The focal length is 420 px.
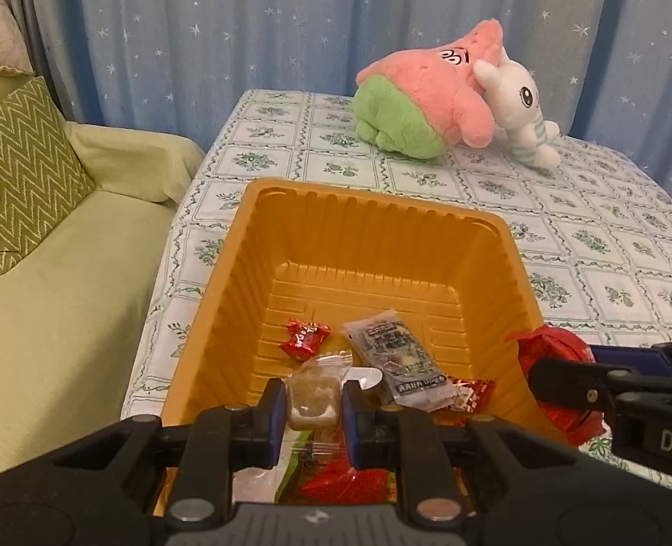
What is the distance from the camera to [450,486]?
6.5cm

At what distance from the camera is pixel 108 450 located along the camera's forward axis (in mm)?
77

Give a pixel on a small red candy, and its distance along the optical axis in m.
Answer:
(304, 336), 0.279 m

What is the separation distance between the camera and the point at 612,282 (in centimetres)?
40.2

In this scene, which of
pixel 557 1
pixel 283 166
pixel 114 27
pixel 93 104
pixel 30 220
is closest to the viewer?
pixel 283 166

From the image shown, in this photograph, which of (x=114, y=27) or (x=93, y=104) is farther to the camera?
(x=93, y=104)

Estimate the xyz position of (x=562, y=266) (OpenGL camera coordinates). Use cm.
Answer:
(24.4, 0.9, -40.7)

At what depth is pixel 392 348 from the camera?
27.1 cm

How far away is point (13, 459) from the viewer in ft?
1.574

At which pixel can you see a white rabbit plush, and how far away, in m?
(520,110), 0.506 m

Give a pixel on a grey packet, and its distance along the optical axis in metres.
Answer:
(393, 350), 0.269 metres

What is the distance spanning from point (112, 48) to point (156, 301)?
98.6 centimetres

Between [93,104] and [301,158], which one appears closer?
[301,158]

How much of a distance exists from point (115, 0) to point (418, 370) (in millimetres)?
1144

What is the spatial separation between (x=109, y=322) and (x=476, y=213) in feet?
2.247

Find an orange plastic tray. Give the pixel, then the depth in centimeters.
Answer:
[373,246], 35.0 centimeters

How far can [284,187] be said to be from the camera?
329mm

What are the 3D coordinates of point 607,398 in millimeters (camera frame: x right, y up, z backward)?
(95, -42, -120)

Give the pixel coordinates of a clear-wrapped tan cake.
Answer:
(312, 401)

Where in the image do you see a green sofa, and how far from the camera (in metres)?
(17, 297), 0.701 metres

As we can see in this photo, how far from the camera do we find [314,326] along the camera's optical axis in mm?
302

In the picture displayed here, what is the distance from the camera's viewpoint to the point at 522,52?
0.711 meters

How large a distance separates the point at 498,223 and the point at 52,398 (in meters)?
0.717
